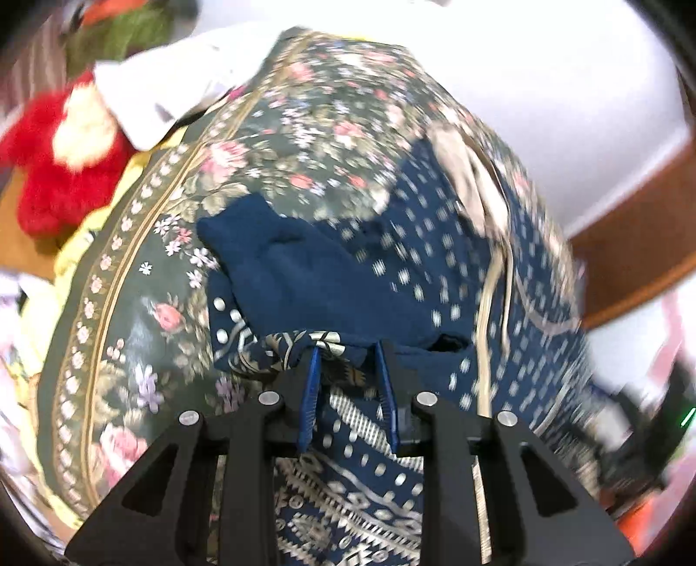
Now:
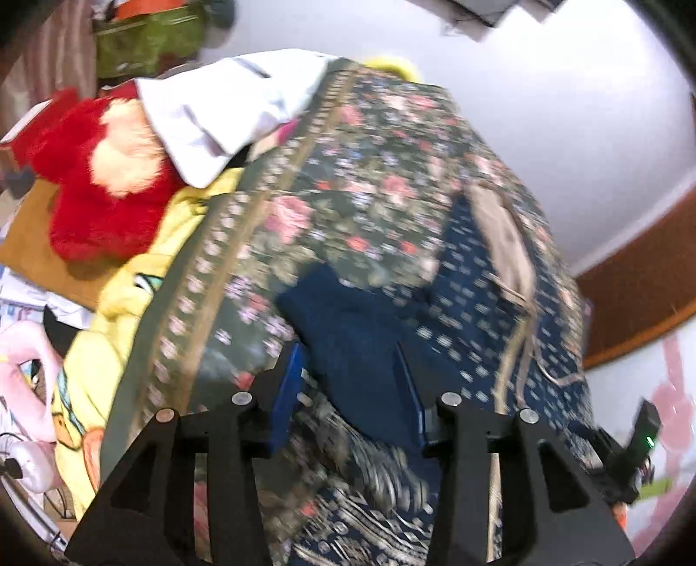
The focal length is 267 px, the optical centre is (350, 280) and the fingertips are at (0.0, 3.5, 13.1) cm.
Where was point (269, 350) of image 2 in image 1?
[192, 282]
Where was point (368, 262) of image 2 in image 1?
[310, 198]
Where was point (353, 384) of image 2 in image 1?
[284, 316]
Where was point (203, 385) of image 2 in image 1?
[121, 314]
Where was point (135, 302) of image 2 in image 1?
[78, 252]
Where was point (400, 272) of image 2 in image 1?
[347, 205]
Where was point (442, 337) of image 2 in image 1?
[400, 272]
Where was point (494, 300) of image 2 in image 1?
[463, 234]
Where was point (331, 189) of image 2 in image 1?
[272, 133]
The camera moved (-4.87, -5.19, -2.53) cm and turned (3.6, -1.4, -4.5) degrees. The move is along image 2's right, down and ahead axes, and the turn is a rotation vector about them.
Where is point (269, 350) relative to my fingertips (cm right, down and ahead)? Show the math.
Same point in image 1: (192, 282)
Lens distortion: too large to triangulate
Depth ≈ 20.1 cm
Right of the camera ≈ -6.4 cm
Down from the camera ≈ 5.6 cm
From the fingertips = (right, down, depth) - fingertips = (-6.4, 5.6, 20.1) - (0.0, 3.5, 13.1) = (-6.4, 2.1, 7.0) cm
Between the fingers? no
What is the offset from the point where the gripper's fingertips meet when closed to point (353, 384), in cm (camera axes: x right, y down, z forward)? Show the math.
Same point in image 1: (284, 316)
Lens distortion: small
Without the rotation = (284, 316) rotated by (-3.6, 1.4, 4.5) degrees = (287, 328)
Parallax in x = 287 - 353 = -66 px
Pixels from centre = 287 - 350 = -63 px
Depth = (focal length · move right - pixels from centre · move ahead) / parallax = (267 · (-4.87) - (-63) · (-2.53)) / (-66) = (-1300.29 - 159.39) / (-66) = -1459.68 / (-66) = 22.1 cm
Right of the camera ≈ 0.2 cm
Down from the camera ≈ 9.1 cm
From the fingertips = (right, down, depth) - fingertips = (0.2, 9.1, 22.1) - (0.0, 3.5, 13.1) = (0.2, 5.6, 9.0) cm
Between the fingers? no
